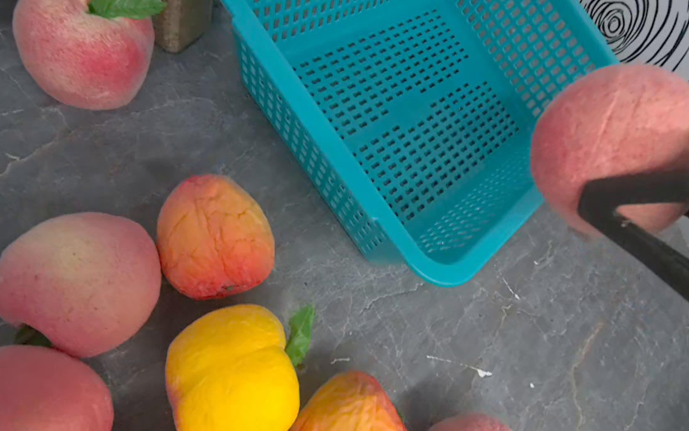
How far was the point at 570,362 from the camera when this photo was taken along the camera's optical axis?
1.314ft

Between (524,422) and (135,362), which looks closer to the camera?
(135,362)

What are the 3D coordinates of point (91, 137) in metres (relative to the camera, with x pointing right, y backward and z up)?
(-0.172, -0.310, 0.049)

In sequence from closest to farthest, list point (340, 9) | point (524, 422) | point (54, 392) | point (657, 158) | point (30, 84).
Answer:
1. point (657, 158)
2. point (54, 392)
3. point (30, 84)
4. point (524, 422)
5. point (340, 9)

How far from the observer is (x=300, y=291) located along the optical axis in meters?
0.33

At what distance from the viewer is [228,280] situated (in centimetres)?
26.2

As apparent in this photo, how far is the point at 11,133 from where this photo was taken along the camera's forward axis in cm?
29.3

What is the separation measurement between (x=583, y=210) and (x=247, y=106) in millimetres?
275

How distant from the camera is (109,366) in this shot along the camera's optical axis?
26.6 cm

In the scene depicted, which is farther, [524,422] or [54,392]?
[524,422]

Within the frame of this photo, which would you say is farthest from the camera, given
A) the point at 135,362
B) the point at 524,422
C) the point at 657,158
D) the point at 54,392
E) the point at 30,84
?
the point at 524,422

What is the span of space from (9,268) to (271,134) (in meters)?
0.20

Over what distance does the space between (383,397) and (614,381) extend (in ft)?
1.00

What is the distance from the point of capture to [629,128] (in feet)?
0.54

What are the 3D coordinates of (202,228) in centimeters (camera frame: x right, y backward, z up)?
(-8.1, -25.3, -0.8)

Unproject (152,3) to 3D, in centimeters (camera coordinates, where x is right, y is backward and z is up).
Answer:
(-12.0, -28.5, 12.5)

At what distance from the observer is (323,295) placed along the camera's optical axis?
33.2 cm

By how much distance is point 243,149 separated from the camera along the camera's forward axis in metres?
0.35

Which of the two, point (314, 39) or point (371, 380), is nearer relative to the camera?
point (371, 380)

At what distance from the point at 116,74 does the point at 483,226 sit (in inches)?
9.97

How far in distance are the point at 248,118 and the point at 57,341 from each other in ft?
0.67

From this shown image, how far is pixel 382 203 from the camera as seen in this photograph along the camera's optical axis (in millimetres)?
253

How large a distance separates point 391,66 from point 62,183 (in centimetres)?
30.0
